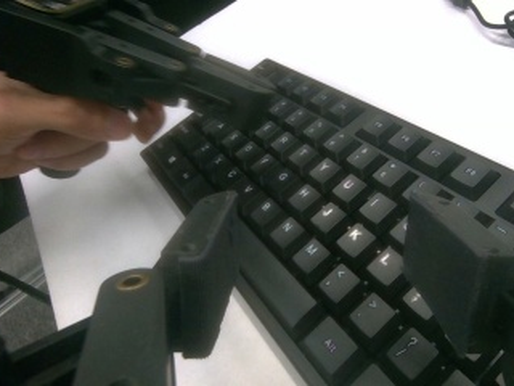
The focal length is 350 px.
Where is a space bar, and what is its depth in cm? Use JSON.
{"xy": [291, 304], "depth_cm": 14.8}
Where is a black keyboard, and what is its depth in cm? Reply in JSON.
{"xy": [325, 169], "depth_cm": 19.0}
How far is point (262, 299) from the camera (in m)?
0.157
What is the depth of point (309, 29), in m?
0.327
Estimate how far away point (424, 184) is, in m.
0.165
